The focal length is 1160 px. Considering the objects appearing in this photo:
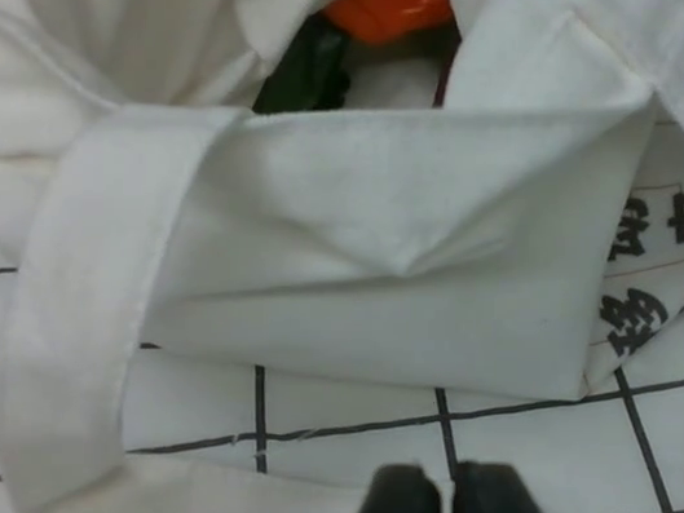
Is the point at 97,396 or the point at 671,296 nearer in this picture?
the point at 97,396

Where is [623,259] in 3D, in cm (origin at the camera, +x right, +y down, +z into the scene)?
(7.2, 0.1, 29.4)

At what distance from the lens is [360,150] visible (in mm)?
226

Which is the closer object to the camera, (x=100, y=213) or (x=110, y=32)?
(x=100, y=213)

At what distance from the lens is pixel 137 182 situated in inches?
8.40

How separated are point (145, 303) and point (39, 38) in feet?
0.286

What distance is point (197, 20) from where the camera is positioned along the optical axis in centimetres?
35.7

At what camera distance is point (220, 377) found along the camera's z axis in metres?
0.314

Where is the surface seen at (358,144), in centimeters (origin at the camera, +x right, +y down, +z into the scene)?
(0.3, -2.2, 22.5)

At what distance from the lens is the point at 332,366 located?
0.282m

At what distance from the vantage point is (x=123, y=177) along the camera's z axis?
21.4 cm

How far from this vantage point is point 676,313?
31.2 cm

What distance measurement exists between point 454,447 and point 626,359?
0.054 meters

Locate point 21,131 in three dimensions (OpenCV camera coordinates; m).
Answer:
(-0.069, -0.027, 0.260)

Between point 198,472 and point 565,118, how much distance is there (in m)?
0.128

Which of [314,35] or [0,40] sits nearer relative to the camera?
[0,40]

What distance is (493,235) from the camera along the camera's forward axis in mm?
247

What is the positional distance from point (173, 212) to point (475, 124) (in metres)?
0.061

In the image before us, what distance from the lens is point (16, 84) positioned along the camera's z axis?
261 mm

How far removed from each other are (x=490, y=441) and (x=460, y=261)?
0.192 ft

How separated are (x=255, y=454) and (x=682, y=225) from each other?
0.124m
